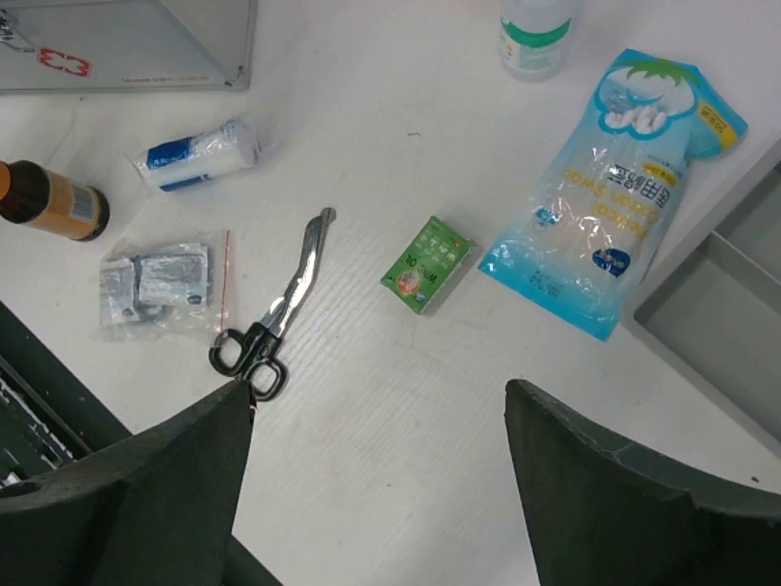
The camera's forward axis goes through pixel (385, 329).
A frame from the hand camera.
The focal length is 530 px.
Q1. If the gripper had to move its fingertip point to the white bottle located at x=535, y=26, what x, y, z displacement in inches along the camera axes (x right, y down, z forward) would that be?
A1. (3.5, -7.5, 6.0)

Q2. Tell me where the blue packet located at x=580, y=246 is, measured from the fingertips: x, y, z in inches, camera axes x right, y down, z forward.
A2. (5.0, -2.7, 7.4)

